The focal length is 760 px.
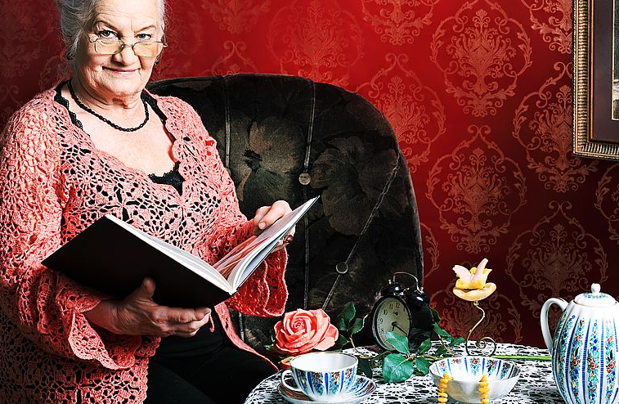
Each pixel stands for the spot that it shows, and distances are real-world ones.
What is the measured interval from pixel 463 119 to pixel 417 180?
0.87 feet

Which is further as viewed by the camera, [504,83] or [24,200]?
[504,83]

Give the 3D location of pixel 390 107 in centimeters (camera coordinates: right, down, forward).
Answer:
(28, -33, 265)

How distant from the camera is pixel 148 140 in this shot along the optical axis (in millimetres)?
1921

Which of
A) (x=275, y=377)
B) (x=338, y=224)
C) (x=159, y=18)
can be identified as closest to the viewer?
(x=275, y=377)

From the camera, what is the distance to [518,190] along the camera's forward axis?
262 centimetres

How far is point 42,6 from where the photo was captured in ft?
8.50

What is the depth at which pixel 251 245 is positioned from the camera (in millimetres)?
1605

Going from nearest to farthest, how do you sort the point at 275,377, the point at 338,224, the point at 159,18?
1. the point at 275,377
2. the point at 159,18
3. the point at 338,224

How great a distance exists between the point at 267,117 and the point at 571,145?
3.42 ft

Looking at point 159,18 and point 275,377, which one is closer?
point 275,377

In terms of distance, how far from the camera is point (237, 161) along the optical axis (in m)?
2.37

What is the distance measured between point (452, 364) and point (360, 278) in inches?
36.5

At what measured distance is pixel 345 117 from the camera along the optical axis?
7.94ft

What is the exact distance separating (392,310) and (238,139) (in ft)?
2.79

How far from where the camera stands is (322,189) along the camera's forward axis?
2382 mm

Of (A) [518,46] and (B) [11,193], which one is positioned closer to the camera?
(B) [11,193]

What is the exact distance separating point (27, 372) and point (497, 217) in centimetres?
163

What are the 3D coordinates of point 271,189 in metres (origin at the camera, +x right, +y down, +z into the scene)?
(-0.12, -0.04, 2.37)

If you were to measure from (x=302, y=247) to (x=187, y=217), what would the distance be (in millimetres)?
617

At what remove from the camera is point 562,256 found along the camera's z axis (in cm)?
262

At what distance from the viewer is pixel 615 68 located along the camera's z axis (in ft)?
8.07

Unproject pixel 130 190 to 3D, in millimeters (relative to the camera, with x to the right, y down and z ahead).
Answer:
(-405, -25, 1735)
